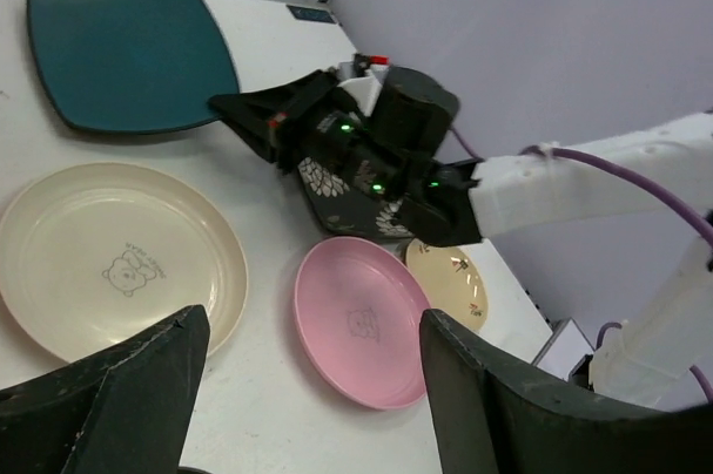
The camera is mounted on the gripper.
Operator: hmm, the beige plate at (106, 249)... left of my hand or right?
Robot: left
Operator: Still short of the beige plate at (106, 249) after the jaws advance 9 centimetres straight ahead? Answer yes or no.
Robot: yes
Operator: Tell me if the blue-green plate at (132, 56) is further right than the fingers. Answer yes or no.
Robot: no
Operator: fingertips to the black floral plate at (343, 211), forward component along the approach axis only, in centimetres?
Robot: about 33.8 centimetres
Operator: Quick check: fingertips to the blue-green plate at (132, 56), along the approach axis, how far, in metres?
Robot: about 0.368 metres
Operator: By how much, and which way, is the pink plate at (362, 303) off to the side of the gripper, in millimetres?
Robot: 43 millimetres right
